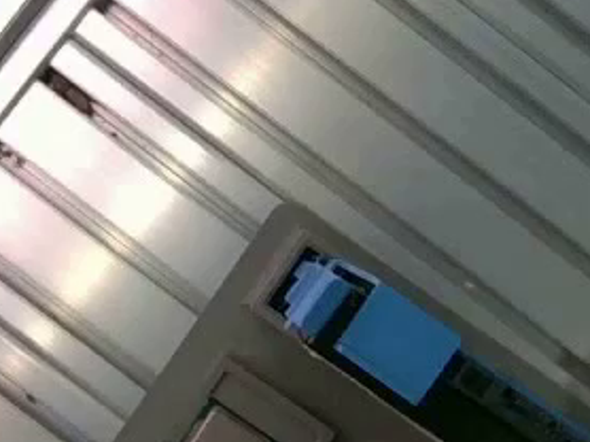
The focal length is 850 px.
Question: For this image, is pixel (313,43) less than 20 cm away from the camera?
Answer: no

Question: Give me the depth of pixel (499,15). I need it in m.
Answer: 0.382 m

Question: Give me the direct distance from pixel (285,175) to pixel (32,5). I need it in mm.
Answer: 136 mm

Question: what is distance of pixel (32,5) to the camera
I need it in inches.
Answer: 14.8 in

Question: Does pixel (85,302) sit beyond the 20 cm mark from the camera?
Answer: yes

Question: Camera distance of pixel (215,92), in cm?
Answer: 37.7 cm

